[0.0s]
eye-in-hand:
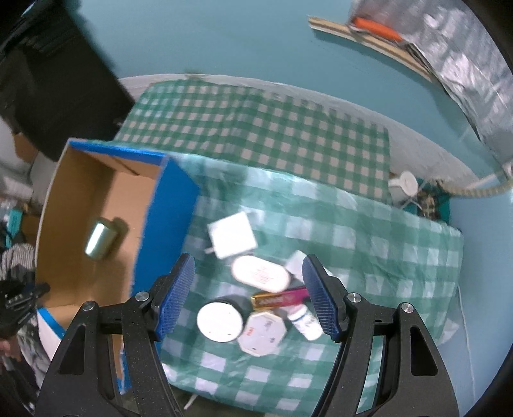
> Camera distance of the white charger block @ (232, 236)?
around 24.2cm
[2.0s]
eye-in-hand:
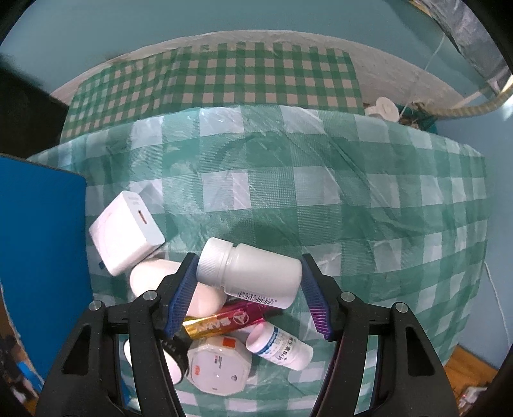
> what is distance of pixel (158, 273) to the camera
around 12.0cm
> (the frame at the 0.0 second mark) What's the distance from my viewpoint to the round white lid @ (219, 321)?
around 21.8cm
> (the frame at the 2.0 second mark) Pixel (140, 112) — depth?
around 51.6cm
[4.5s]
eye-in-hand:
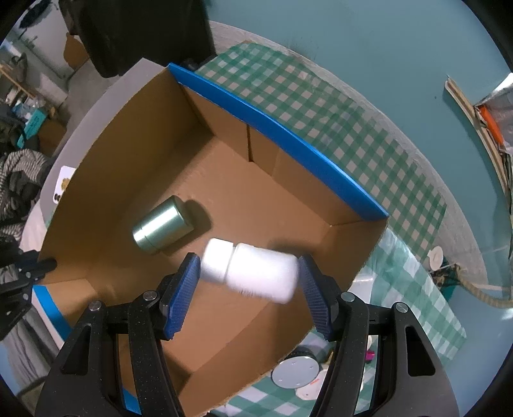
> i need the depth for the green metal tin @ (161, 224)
around 18.7cm
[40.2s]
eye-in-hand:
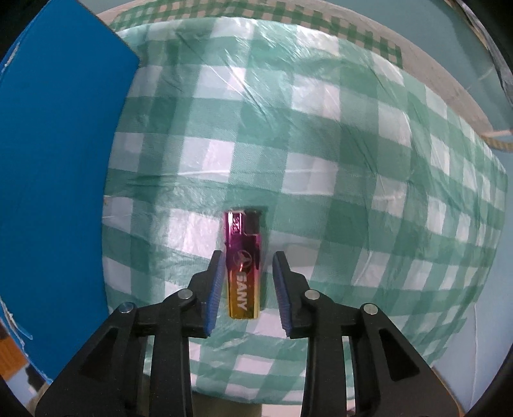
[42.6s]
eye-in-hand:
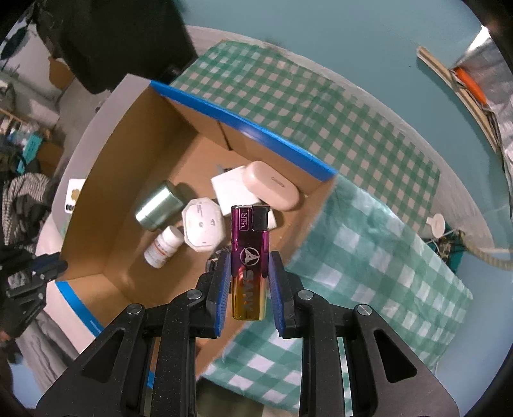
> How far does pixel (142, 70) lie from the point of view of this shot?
around 70.8cm
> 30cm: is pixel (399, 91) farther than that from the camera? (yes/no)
yes
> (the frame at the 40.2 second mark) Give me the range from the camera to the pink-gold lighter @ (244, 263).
around 11.5cm
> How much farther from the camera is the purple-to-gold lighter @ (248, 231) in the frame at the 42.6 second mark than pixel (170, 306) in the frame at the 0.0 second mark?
3.8cm
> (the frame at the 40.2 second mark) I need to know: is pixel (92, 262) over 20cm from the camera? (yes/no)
no
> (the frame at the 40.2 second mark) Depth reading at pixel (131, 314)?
around 5.8cm
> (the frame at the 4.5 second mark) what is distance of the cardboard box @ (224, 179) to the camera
around 23.4cm
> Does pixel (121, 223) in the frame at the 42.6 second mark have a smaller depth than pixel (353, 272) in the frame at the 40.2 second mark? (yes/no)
no
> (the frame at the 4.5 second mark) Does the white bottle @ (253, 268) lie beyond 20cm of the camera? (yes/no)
no
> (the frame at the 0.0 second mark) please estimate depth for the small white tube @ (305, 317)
around 21.3cm
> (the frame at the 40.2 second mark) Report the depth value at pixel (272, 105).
around 11.9cm
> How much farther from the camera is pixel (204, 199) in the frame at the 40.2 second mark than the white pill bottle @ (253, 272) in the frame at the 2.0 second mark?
2.7cm
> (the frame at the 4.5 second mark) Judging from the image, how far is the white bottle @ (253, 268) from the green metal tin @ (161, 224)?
around 12.0cm
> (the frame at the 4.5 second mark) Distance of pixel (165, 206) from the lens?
around 18.9cm
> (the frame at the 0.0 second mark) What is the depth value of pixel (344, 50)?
around 40.6cm
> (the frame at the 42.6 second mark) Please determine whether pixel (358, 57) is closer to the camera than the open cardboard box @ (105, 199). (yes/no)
no
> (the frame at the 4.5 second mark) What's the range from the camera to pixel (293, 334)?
around 11.4cm
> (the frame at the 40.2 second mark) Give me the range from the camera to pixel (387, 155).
around 11.8cm
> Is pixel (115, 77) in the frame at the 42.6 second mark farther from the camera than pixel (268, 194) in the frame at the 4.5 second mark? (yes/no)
yes
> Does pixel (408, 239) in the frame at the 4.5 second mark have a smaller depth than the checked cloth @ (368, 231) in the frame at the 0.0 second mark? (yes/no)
no
